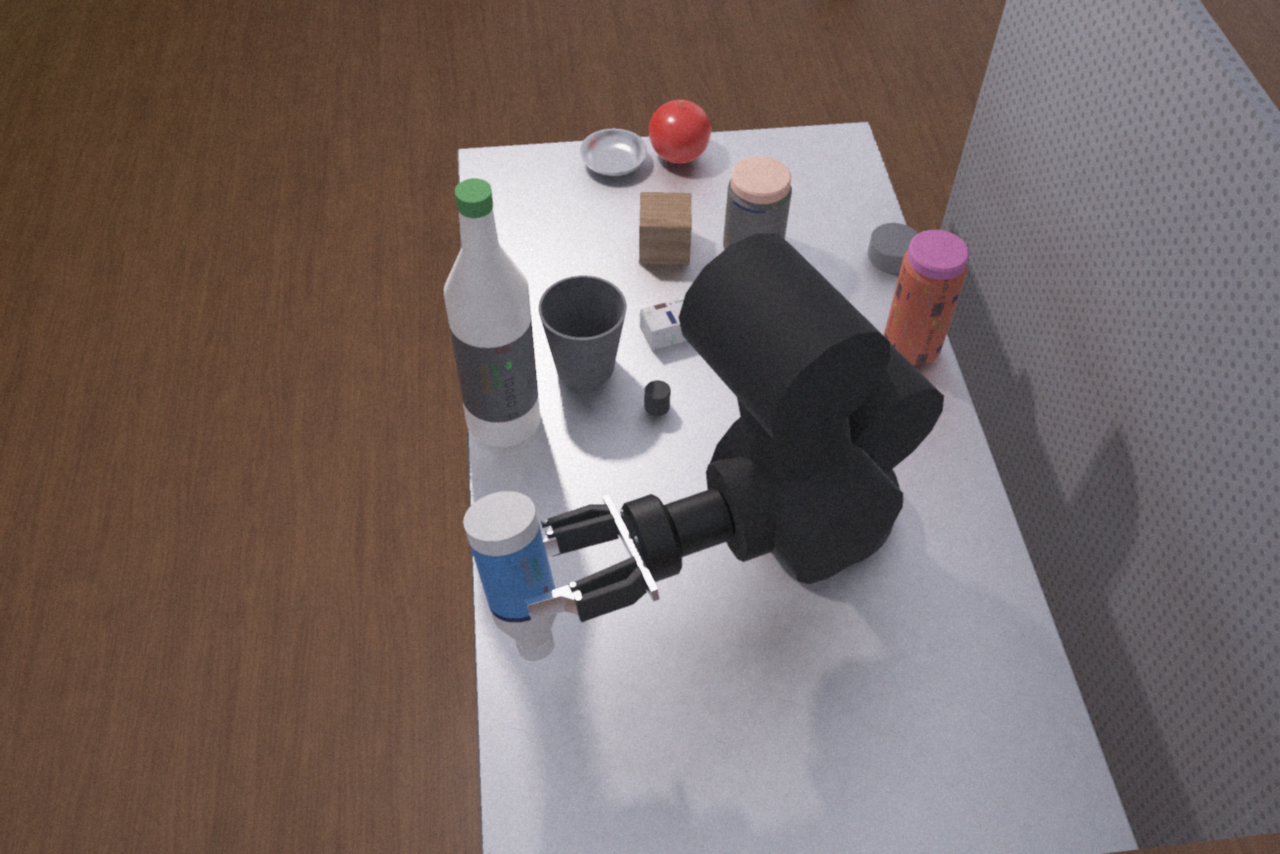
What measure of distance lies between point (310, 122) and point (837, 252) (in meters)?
1.97

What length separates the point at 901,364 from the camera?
0.94 m

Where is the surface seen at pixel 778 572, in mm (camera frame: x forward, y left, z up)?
(1081, -129, -135)

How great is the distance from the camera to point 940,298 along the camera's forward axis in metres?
1.15

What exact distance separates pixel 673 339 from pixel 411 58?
7.003 ft

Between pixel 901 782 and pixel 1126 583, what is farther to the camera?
pixel 1126 583

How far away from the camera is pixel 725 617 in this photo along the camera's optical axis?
1.05 m

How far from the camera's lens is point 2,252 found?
2.62 meters

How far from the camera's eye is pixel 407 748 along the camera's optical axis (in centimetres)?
192.7

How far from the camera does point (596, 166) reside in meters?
1.42

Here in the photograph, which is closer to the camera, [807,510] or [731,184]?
[807,510]

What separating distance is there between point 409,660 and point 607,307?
1045 mm

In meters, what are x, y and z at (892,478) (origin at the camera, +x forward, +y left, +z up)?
(1.105, -0.240, -0.049)

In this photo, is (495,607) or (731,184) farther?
(731,184)

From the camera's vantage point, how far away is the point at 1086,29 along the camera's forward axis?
1.19 metres

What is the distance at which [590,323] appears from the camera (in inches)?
48.24

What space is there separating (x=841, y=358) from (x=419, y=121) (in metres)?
2.33

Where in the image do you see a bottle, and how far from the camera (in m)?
(491, 327), 1.026 m
